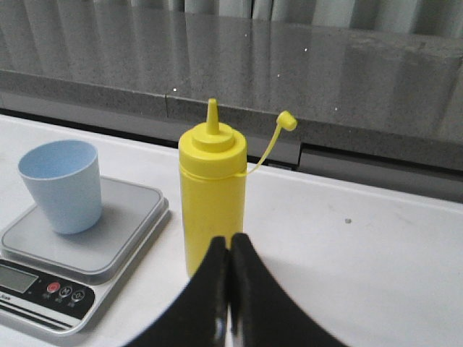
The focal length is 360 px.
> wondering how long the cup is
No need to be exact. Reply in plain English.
At its longest, the cup measures roughly 100 mm.
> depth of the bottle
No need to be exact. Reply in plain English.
The bottle lies at roughly 301 mm from the camera.
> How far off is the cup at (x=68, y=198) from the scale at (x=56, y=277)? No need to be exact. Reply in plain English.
A straight line from the scale at (x=56, y=277) to the cup at (x=68, y=198) would be 83 mm long.
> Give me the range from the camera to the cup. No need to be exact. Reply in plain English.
The cup appears at a camera distance of 353 mm.
